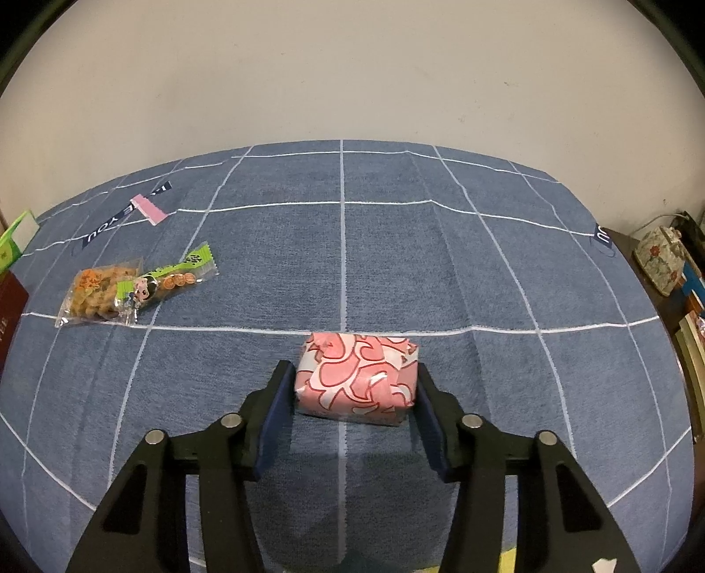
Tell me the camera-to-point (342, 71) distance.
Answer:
Approx. 25.3 cm
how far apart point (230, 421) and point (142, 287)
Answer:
Approx. 12.7 cm
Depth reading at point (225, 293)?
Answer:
Approx. 15.8 cm
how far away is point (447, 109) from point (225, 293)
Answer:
Approx. 35.0 cm
